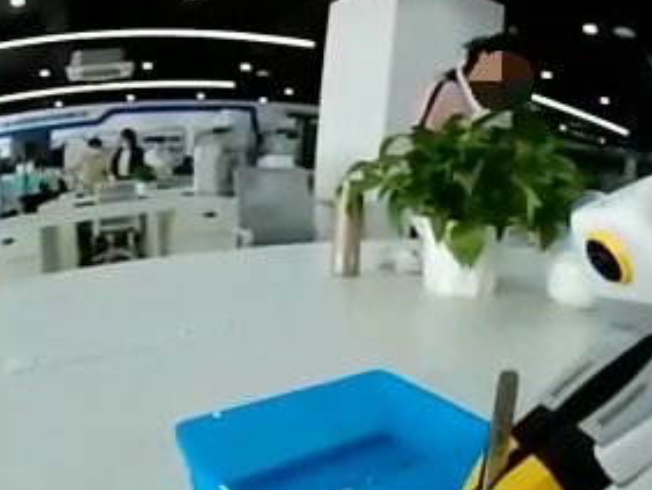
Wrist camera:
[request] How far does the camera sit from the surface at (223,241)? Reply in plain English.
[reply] The range from the camera to the surface at (223,241) is 2841mm.
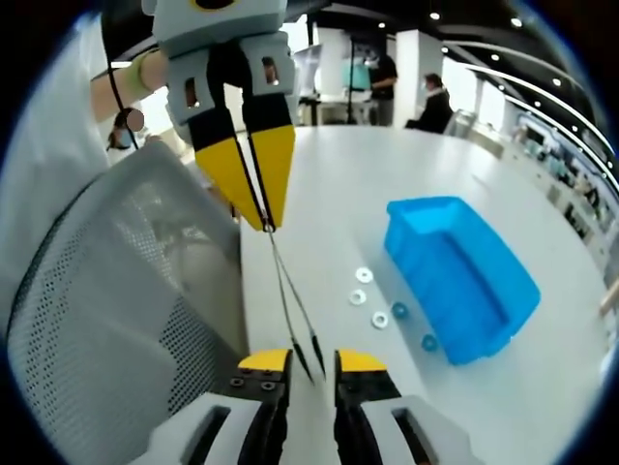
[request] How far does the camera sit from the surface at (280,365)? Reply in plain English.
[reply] The range from the camera to the surface at (280,365) is 80mm.
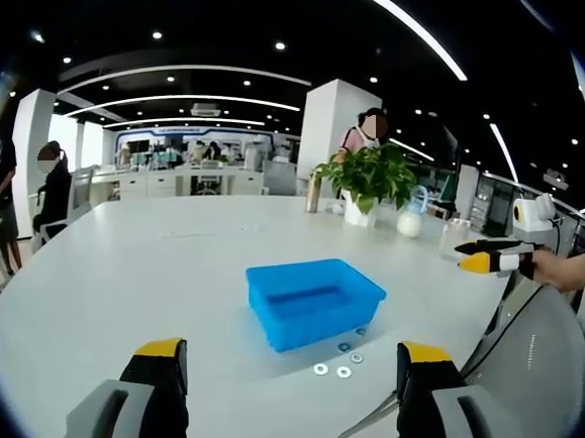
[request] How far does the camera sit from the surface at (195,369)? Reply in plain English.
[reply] The range from the camera to the surface at (195,369) is 169mm.
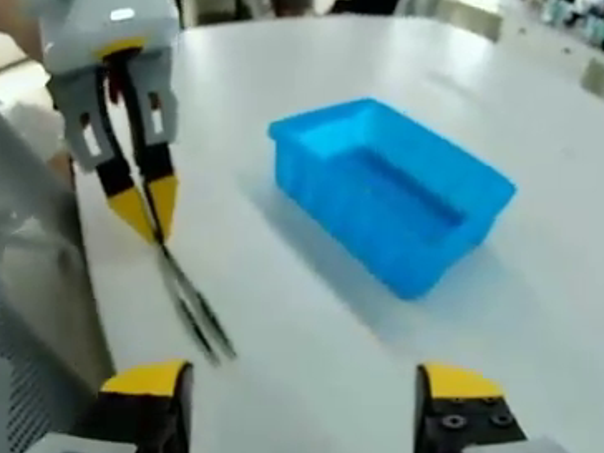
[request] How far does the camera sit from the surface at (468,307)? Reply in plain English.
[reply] The range from the camera to the surface at (468,307) is 222mm.
